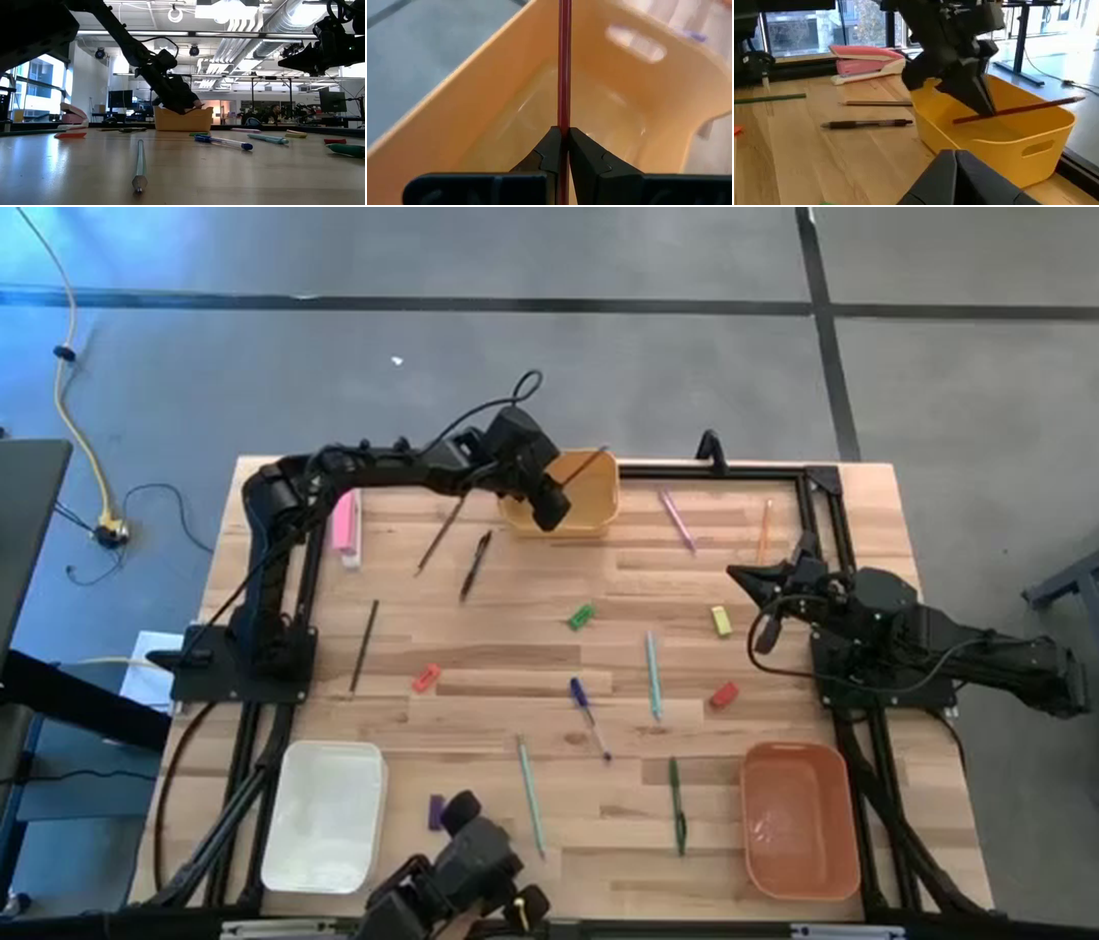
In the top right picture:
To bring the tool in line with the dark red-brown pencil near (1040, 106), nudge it right.
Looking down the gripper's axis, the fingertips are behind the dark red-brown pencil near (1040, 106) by 319mm.
